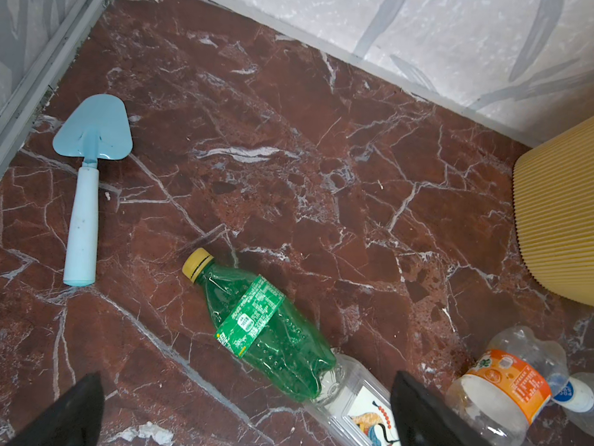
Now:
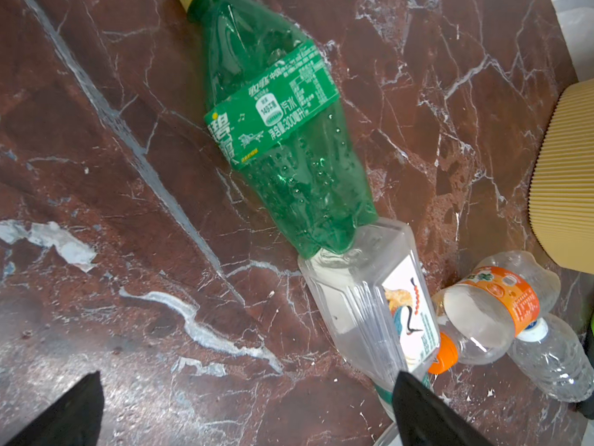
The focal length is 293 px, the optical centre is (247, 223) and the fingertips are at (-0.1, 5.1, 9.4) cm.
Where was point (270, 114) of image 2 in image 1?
[246, 324]
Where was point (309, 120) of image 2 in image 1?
[270, 319]
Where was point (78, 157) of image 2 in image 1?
[155, 379]
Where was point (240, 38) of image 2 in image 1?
[222, 290]
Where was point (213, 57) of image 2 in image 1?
[210, 303]
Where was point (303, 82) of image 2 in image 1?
[260, 301]
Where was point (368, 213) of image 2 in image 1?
[324, 363]
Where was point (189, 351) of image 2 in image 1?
out of view
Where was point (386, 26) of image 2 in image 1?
[320, 214]
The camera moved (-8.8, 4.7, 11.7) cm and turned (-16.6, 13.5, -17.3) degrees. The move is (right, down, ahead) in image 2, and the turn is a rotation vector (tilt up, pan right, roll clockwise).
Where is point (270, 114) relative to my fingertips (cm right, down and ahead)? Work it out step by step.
In image 1: (246, 324)
Lens distortion: small
With the camera's turn undone = (246, 324) rotated by (16.6, -13.5, 17.3) degrees = (161, 223)
Parallax in x = 161 - 270 = -109 px
Pixels from centre = 161 - 247 = -86 px
Depth = (focal length × move right - pixels from centre × move ahead) / parallax = (293 × (-8.8) - (-86) × 11.7) / (-109) = (-2578.4 - (-1006.2)) / (-109) = -1572.2 / (-109) = 14.4 cm
Right of the camera ≈ 1.1 cm
Down from the camera ≈ -5.0 cm
From the fingertips = (right, down, depth) - fingertips = (1.1, -5.0, 14.4) - (-0.1, 5.1, 9.4) = (1.2, -10.1, 5.0) cm
Would the fingertips close on that exact spot? no
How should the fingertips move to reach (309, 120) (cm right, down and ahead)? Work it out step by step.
In image 1: (270, 319)
Lens distortion: small
With the camera's turn undone = (270, 319) rotated by (16.6, -13.5, 17.3) degrees = (185, 225)
Parallax in x = 185 - 309 = -124 px
Pixels from centre = 185 - 247 = -62 px
Depth = (focal length × move right - pixels from centre × move ahead) / parallax = (293 × (-8.8) - (-62) × 11.7) / (-124) = (-2578.4 - (-725.4)) / (-124) = -1853 / (-124) = 14.9 cm
Right of the camera ≈ 3.2 cm
Down from the camera ≈ -5.0 cm
From the fingertips = (right, down, depth) - fingertips = (3.2, -5.0, 14.9) - (-0.1, 5.1, 9.4) = (3.3, -10.1, 5.5) cm
Would the fingertips close on that exact spot? no
